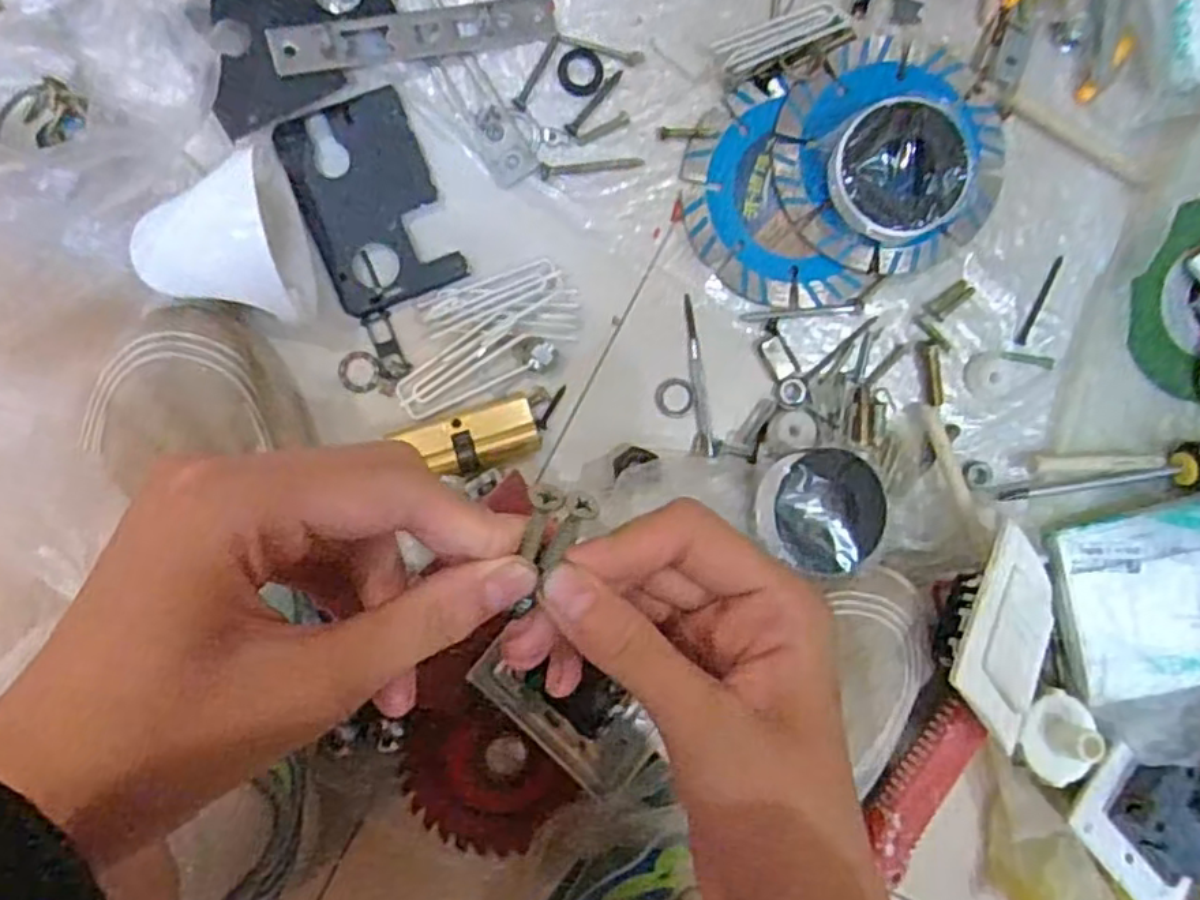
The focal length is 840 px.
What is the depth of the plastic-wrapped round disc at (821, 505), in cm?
38.7
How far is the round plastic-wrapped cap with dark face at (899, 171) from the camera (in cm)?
38.8
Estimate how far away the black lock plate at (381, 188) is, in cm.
38.2
